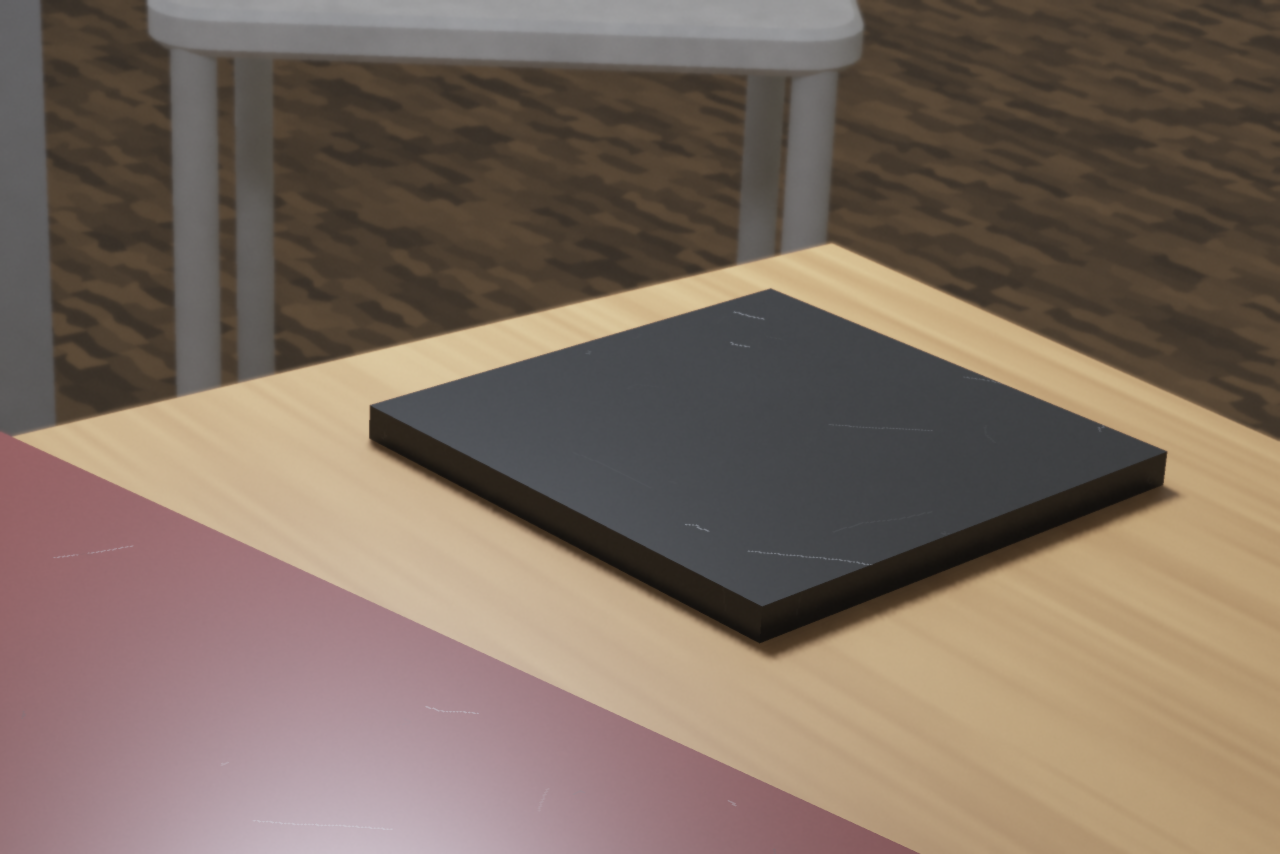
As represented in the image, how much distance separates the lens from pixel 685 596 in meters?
0.421

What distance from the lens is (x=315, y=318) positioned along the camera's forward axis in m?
2.628

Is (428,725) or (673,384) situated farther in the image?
(673,384)

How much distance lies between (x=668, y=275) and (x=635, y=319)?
224.5cm

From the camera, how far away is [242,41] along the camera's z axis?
1.834m

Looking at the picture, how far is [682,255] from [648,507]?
2.382 meters

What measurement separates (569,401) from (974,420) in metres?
0.063

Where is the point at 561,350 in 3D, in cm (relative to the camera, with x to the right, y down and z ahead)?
(-1.3, -1.2, 49.1)

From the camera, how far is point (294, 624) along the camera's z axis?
408 mm

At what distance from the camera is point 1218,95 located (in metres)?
3.358

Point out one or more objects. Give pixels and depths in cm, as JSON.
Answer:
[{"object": "tile", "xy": [766, 458], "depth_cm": 45.5}]

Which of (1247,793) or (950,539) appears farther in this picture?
(950,539)

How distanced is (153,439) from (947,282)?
2341mm

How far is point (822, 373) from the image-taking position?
1.597ft

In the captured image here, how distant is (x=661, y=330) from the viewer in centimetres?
50.1

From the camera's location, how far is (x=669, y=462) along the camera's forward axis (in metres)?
0.452

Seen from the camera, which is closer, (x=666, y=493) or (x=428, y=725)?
(x=428, y=725)

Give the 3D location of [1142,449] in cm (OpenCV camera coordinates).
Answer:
(7.7, 0.3, 46.4)
